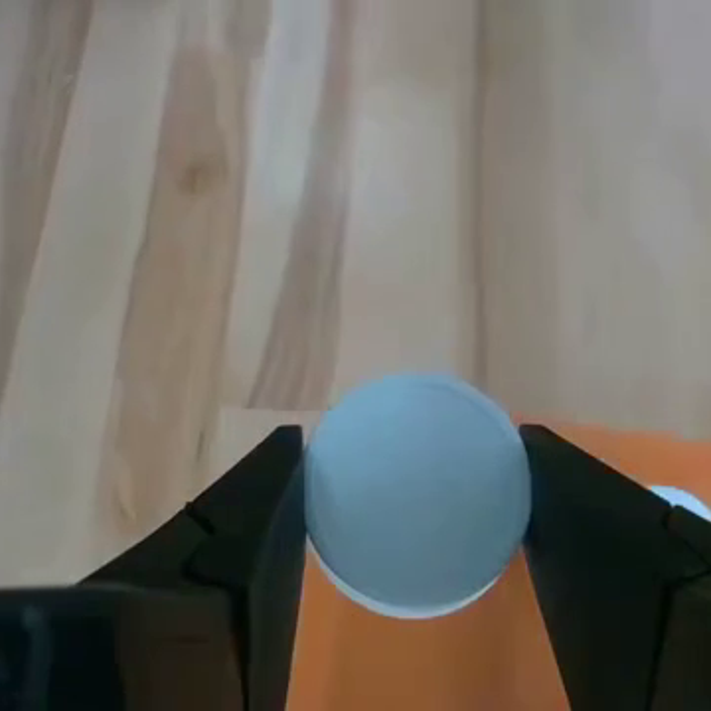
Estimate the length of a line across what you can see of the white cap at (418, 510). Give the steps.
Real span ≈ 3.6 cm
Edges: (411, 374), (424, 616)
Span in the image = √((424 - 411)² + (616 - 374)²) = 242 px
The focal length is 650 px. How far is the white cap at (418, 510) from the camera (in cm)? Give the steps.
Depth = focal length · real span / span in the image = 650 · 3.6 / 242 = 9.7 cm
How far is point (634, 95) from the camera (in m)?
0.279
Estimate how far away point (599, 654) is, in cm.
7.6
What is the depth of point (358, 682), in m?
0.215
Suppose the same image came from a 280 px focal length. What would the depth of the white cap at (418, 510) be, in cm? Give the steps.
Depth = focal length · real span / span in the image = 280 · 3.6 / 242 = 4.2 cm
